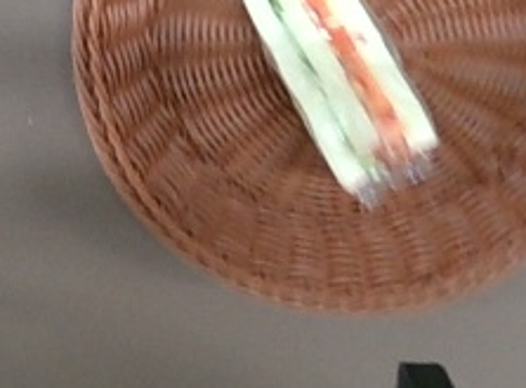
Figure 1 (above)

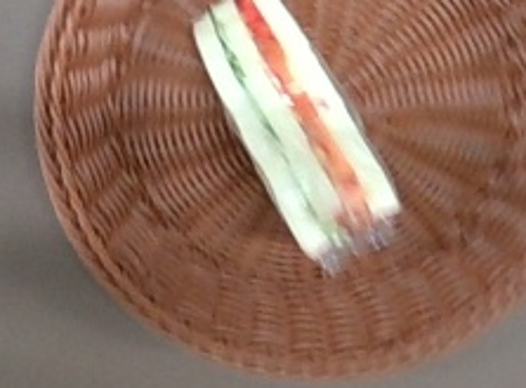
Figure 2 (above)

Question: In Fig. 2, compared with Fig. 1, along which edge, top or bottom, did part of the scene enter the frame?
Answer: top

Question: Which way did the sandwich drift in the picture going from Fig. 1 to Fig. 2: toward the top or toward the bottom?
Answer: toward the bottom

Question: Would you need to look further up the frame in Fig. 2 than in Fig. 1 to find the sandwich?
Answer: no

